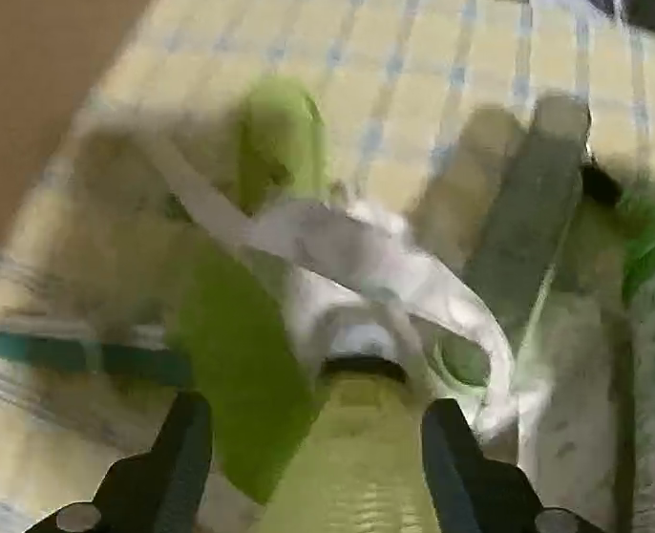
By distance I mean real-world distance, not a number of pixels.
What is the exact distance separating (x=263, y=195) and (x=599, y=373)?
0.13 m

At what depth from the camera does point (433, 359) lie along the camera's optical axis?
0.18 metres

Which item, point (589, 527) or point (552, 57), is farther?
point (552, 57)

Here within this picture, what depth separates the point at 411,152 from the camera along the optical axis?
238mm

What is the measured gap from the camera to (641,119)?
234 mm

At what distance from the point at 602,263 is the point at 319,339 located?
4.50 inches

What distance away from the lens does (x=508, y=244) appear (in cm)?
16.3

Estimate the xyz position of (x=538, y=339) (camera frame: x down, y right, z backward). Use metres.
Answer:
(0.024, 0.068, -0.181)

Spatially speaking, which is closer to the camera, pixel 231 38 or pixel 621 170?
pixel 621 170

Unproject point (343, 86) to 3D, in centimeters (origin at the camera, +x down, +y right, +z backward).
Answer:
(-8.1, 0.7, -25.7)

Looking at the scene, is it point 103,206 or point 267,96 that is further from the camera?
point 103,206

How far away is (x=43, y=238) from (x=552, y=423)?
216 mm

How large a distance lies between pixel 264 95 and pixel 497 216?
0.304 feet

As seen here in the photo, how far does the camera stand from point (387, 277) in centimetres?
12.0

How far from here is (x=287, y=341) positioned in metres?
0.18

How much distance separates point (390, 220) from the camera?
0.709ft

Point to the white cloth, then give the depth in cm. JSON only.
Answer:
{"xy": [379, 253], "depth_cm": 12.1}

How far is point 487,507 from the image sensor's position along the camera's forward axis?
80mm
